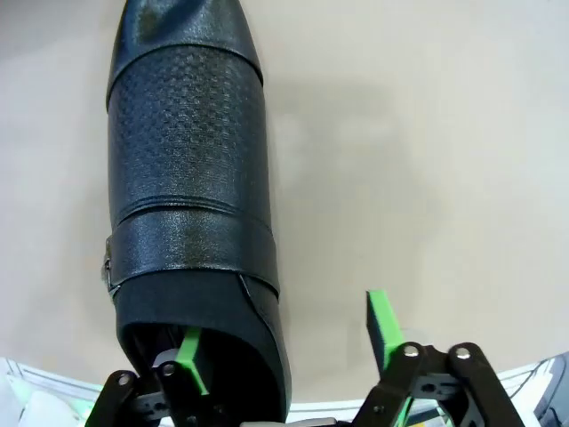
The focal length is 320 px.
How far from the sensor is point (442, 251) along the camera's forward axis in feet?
0.65

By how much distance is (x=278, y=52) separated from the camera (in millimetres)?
162

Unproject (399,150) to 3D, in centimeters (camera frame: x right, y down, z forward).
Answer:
(6.6, -4.0, 17.8)

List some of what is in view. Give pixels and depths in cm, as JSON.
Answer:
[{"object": "shoe", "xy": [188, 178], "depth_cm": 11.0}]

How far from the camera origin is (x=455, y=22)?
155 millimetres

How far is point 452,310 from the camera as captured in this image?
0.21 metres

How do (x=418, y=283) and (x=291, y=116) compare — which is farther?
(x=418, y=283)

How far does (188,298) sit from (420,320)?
17.9cm

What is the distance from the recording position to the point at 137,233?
106 mm

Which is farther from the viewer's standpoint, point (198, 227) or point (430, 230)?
point (430, 230)

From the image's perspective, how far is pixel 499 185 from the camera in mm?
185

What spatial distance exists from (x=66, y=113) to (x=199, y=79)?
119 mm

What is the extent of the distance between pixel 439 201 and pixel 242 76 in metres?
0.14

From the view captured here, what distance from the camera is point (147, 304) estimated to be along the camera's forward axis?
0.10 m

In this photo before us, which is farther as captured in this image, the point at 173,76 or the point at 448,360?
the point at 173,76

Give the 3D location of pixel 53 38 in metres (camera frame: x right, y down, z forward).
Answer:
(-0.155, -0.120, 0.150)

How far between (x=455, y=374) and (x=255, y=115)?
0.12 m

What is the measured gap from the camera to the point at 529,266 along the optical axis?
0.20 metres
